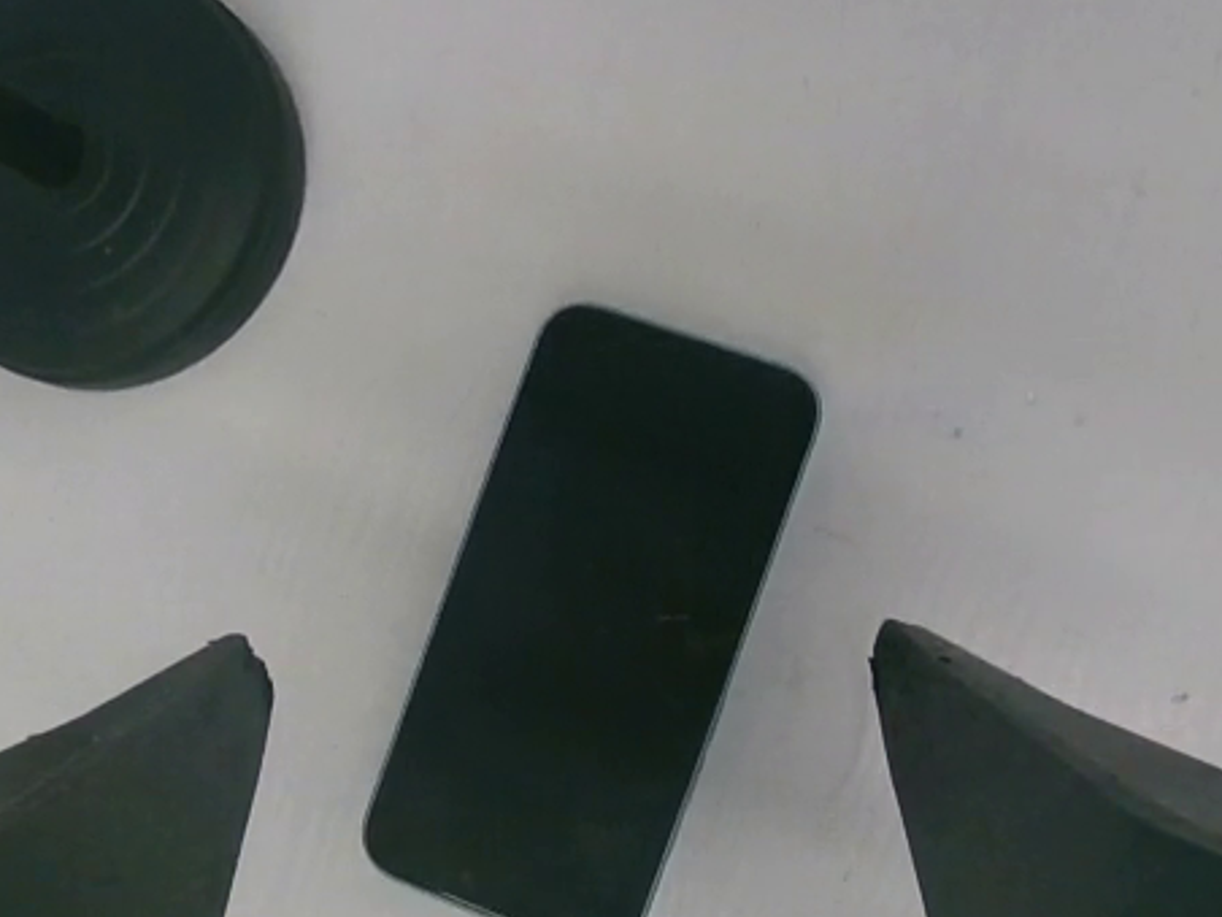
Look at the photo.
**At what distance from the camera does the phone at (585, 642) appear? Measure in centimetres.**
25 cm

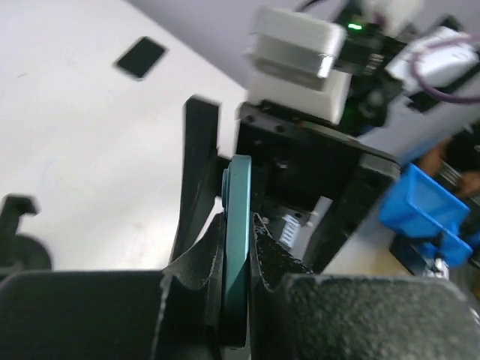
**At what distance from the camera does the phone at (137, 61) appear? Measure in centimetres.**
70 cm

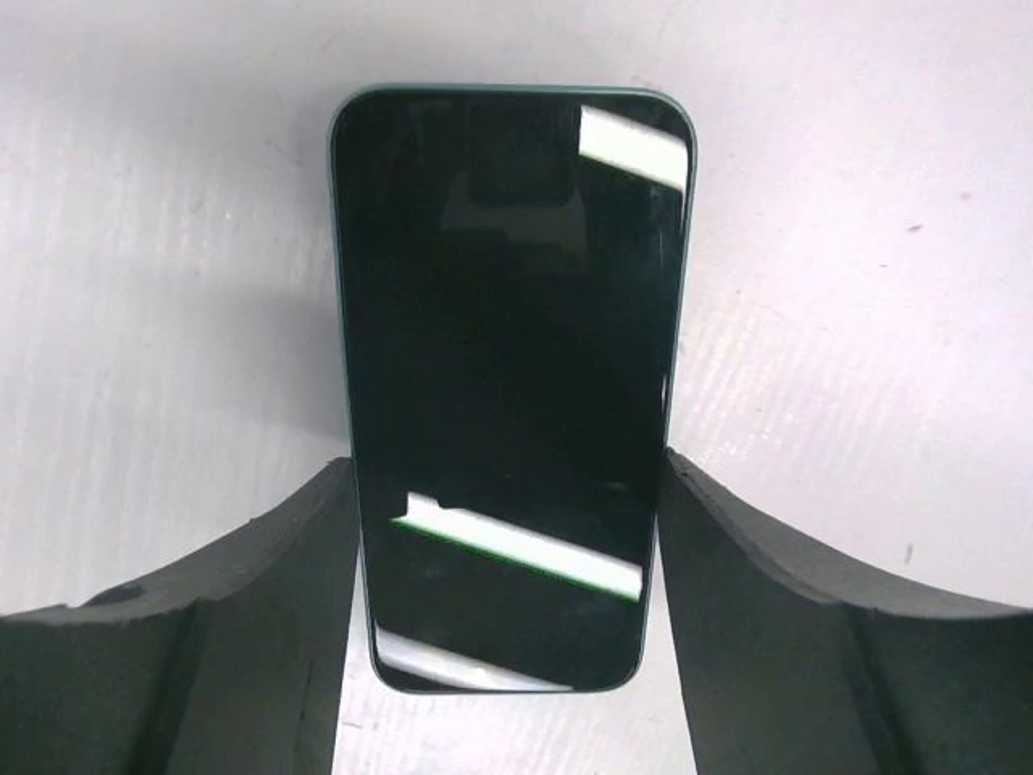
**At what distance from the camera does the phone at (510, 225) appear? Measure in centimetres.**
13 cm

